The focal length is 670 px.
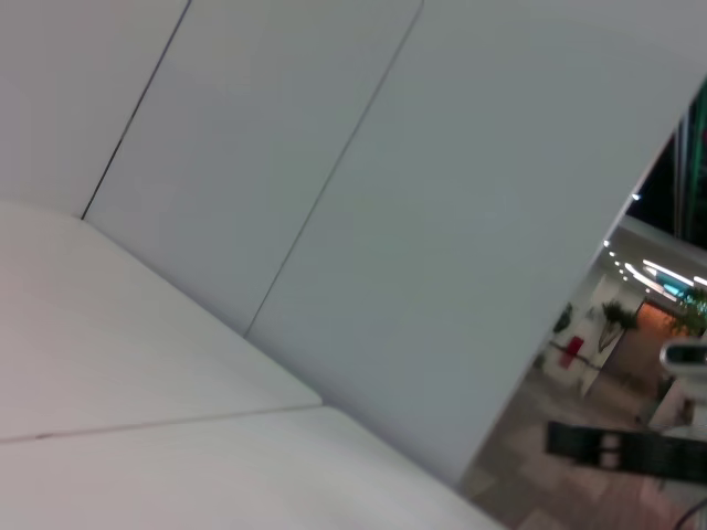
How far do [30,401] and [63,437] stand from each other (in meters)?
0.049

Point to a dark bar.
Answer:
(624, 447)

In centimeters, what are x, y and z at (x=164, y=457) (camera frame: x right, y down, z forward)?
(-15.1, 15.7, 56.3)

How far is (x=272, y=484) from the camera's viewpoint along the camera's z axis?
0.615 meters

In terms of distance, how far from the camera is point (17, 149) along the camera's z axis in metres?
1.012

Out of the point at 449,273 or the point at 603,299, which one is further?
the point at 603,299

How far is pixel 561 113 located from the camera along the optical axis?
2.719 ft

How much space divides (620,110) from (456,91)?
0.672ft

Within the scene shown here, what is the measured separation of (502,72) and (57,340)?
2.015ft

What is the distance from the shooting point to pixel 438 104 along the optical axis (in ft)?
2.957

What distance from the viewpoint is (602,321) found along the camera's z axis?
4.721 m

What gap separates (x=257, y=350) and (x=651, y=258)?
4.337 m

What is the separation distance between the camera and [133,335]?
2.568 ft

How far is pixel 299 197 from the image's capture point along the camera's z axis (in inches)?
38.79

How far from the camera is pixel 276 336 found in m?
0.988

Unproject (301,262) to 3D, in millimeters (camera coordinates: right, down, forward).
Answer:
(-66, -9, 977)

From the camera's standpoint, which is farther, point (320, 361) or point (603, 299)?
point (603, 299)

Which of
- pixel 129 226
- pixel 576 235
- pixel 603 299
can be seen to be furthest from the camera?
pixel 603 299
